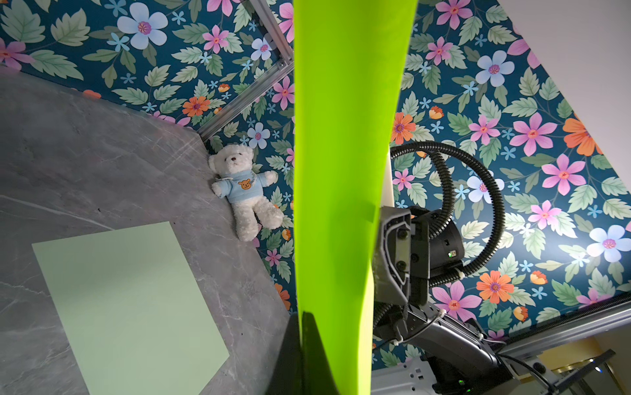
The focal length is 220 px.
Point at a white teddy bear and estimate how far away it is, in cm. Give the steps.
Position in the image: (240, 184)
Edge pixels: (225, 146), (270, 228)
Apparent span = sqrt((270 - 225)**2 + (228 - 146)**2) = 94 px
Actual span ~ 30.0 cm
Depth = focal length * actual span / apparent span = 220 * 30.0 / 94 = 70.2 cm
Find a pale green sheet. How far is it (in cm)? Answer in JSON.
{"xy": [145, 339], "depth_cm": 35.3}
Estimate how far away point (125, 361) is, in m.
0.316
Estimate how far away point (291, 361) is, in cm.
6.7
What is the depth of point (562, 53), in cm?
56.4
